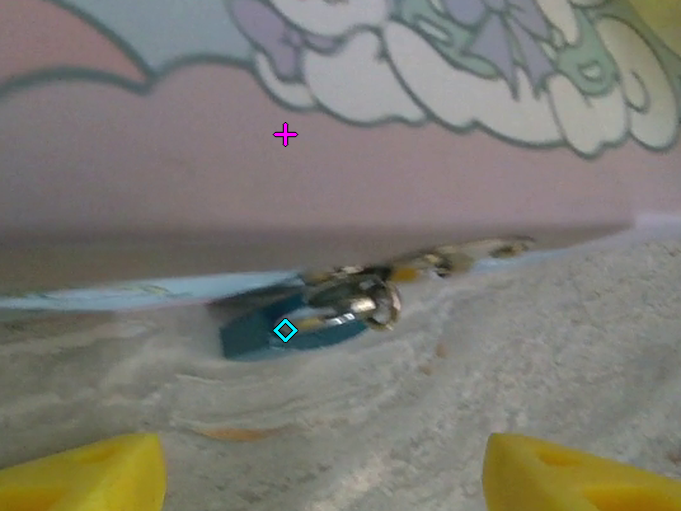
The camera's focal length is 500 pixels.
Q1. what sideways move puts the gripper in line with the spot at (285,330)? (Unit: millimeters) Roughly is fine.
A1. I'd say 8 mm to the left.

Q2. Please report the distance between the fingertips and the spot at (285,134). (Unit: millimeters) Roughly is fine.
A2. 69 mm in a straight line.

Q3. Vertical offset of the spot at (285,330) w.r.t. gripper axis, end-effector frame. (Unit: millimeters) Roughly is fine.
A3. 20 mm up.

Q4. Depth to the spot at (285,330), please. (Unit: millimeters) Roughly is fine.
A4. Estimated at 98 mm.

